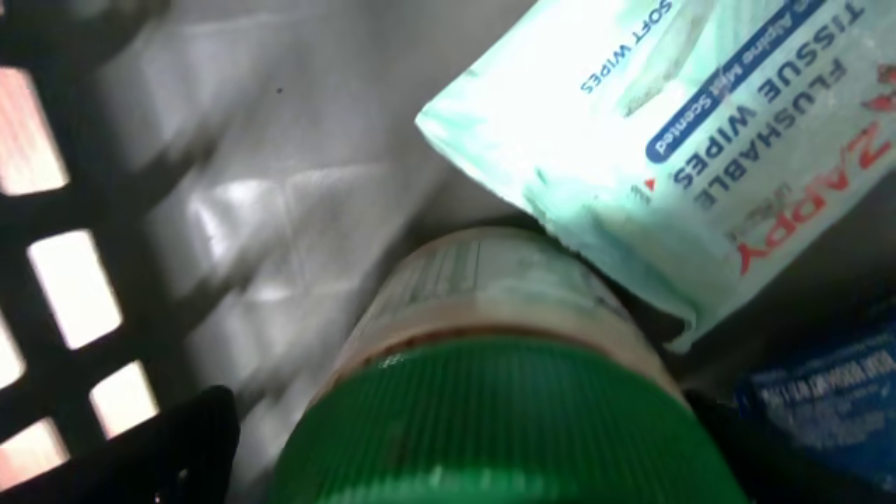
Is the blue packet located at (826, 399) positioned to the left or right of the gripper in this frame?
right
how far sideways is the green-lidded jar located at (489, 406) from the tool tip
right 0.5 cm
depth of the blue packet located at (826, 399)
about 9.7 cm
